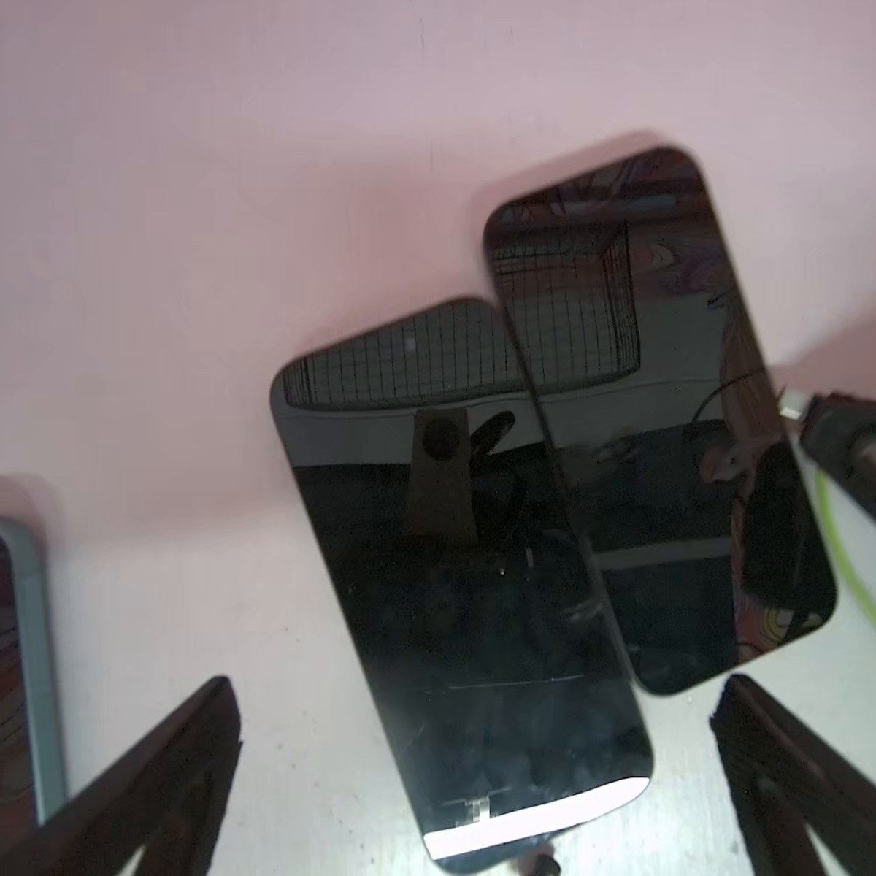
How far does the phone at 474,609 sit from the gripper fingertips? Reply in plain English.
=> The phone at 474,609 lies roughly 48mm from the fingertips.
